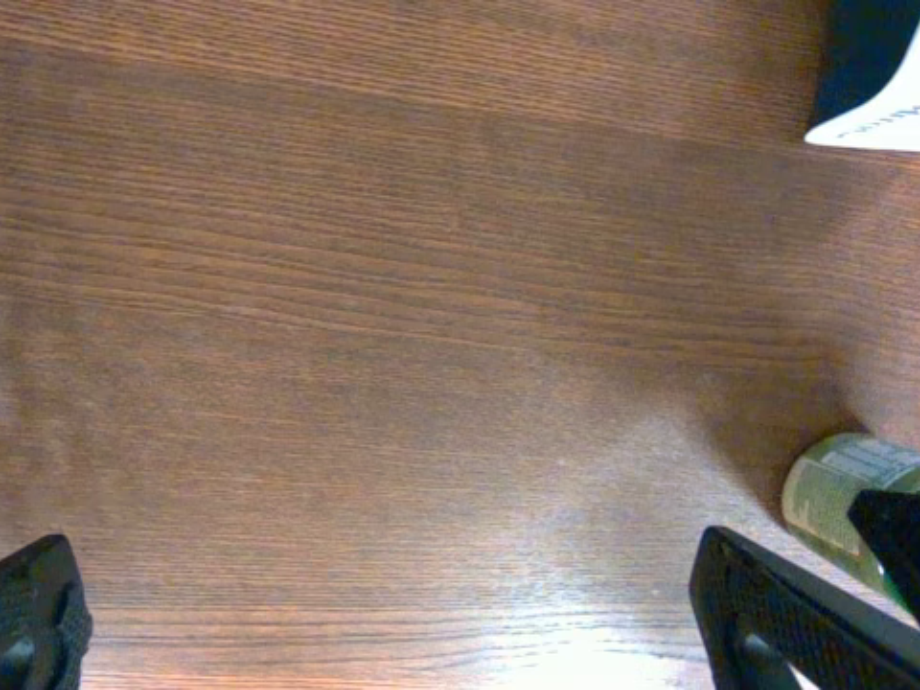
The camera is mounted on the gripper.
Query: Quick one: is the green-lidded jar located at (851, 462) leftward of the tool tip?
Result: Nope.
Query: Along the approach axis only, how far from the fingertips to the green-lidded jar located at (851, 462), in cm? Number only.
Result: 16.8
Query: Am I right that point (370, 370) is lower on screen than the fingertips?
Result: Nope.
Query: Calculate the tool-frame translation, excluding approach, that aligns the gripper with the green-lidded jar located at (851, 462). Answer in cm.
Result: 21.9 right, then 10.6 down
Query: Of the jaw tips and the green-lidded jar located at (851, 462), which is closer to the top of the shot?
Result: The green-lidded jar located at (851, 462).
